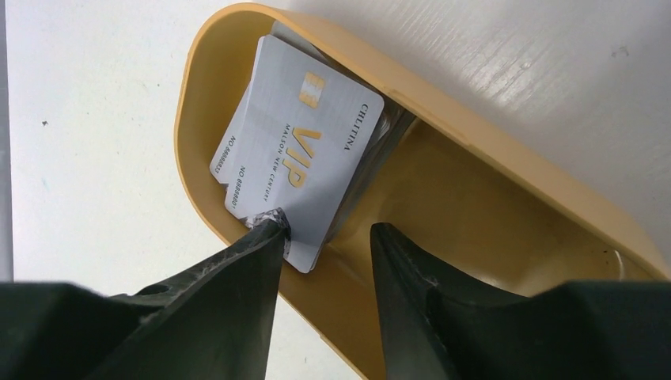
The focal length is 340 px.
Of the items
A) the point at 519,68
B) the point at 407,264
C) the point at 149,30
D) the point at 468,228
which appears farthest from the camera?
the point at 149,30

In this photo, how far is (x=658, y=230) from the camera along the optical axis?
0.109 metres

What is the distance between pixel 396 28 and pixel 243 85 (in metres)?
0.074

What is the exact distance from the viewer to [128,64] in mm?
233

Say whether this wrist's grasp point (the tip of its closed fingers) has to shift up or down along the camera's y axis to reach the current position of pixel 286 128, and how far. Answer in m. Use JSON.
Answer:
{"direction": "up", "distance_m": 0.042}

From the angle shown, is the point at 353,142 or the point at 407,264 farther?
the point at 353,142

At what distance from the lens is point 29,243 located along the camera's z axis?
0.465 m

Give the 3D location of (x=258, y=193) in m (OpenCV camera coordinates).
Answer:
(-0.033, 0.002, 0.152)

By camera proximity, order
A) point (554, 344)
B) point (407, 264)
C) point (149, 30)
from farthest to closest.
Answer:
point (149, 30), point (407, 264), point (554, 344)

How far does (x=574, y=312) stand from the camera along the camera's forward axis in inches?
1.28

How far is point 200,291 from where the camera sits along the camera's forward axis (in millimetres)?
74

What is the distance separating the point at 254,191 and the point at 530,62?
11.8cm

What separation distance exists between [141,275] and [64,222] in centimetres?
14.4

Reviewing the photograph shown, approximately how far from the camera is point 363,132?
4.60 inches

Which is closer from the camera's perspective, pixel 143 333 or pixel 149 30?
pixel 143 333

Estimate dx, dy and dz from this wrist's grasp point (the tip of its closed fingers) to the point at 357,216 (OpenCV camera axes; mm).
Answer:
(14, -5, 16)

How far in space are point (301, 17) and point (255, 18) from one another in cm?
1.7

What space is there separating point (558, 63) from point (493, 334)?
0.102 m

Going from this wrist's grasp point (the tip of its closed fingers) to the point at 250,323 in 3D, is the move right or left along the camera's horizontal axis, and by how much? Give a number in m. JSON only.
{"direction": "left", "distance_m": 0.020}

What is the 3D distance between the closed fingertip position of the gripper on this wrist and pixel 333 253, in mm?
29

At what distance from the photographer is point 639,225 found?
0.110 m

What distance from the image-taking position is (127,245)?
1.020 feet

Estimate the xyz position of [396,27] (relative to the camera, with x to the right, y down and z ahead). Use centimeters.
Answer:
(2.5, -6.4, 13.4)

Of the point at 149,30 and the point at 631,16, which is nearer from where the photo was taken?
the point at 631,16

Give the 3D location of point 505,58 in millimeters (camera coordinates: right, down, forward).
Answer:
(60, -46, 118)

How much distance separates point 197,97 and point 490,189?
0.127 m

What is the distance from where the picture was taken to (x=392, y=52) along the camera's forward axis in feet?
0.449
